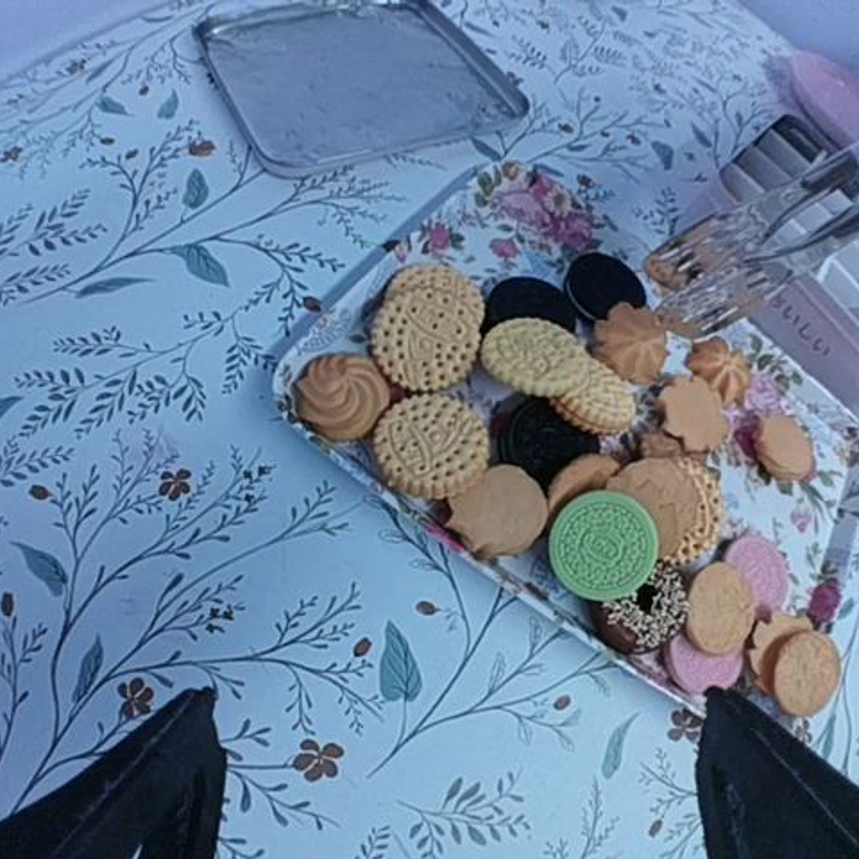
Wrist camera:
Prompt: Tell me if the flower-shaped orange cookie at (632, 335) would slide into a 19mm opening without touching the sides. Answer yes or no.
Response: no

Prompt: How far does the tray at (512, 222) lie from the point of view of this shot? [millimeters] Number only.
Response: 333

Prompt: From the shallow metal tin at (330, 85), how far is the flower-shaped orange cookie at (632, 335)? [millimeters] Number only.
Response: 252

Prompt: What is the depth value of the flower-shaped orange cookie at (632, 335)? [millimeters] Number only.
Response: 296

